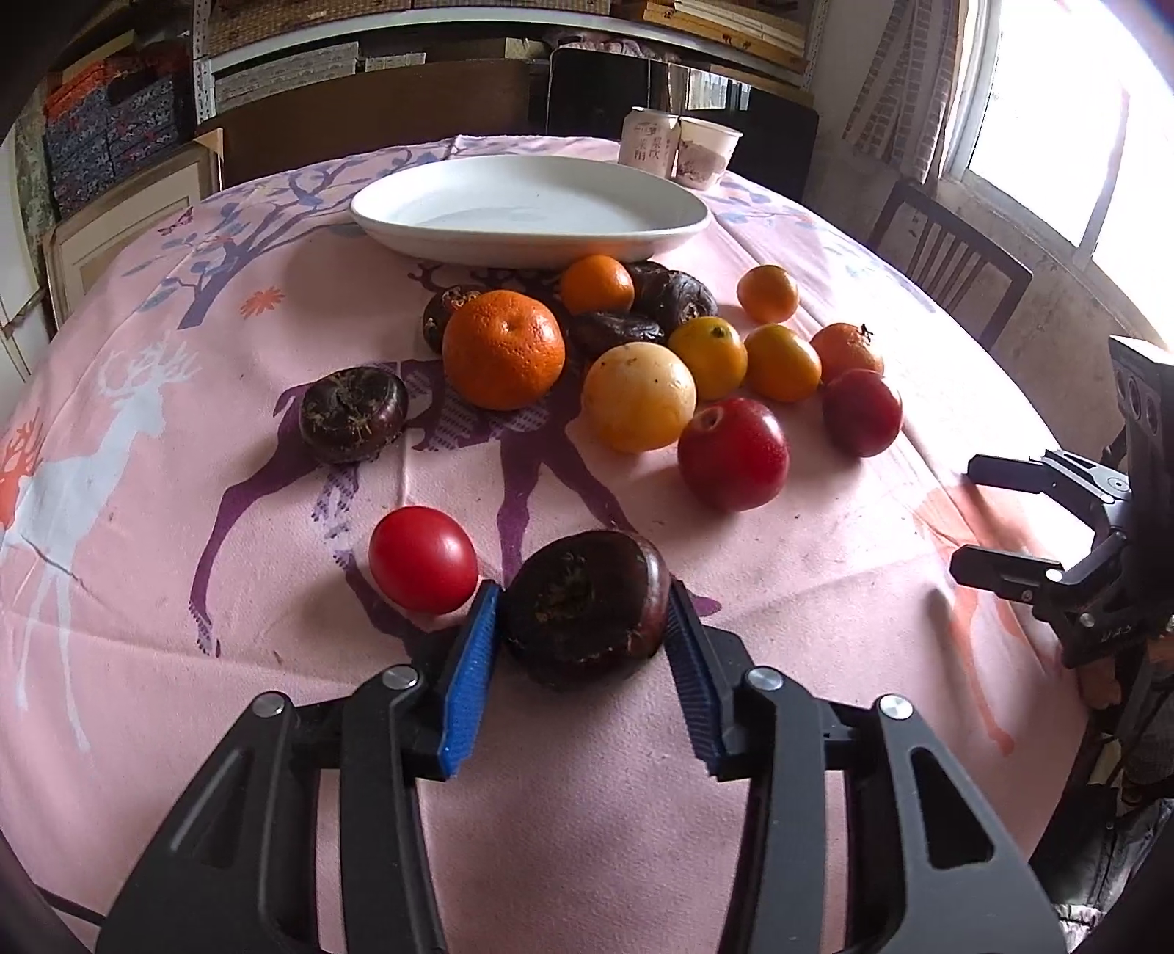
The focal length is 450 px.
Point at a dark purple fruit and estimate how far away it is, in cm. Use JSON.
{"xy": [585, 607], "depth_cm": 10.1}
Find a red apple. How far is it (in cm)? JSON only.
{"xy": [731, 452], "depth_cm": 13.7}
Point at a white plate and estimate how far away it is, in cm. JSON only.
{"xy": [478, 210], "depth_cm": 30.2}
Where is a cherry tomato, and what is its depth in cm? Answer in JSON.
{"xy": [422, 558], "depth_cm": 10.7}
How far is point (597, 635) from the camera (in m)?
0.096
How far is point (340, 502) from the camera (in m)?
0.141
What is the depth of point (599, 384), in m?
0.156
